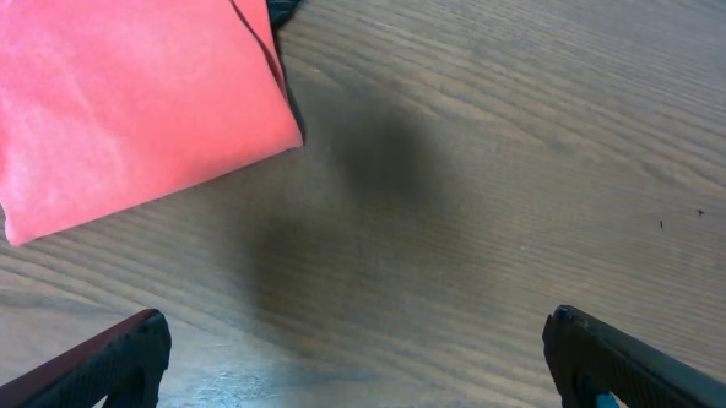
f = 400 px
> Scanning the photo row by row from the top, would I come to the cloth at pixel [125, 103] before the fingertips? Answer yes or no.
Yes
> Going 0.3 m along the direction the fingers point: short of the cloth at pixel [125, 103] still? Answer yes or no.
No
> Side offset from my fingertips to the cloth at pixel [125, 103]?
Left 0.125 m
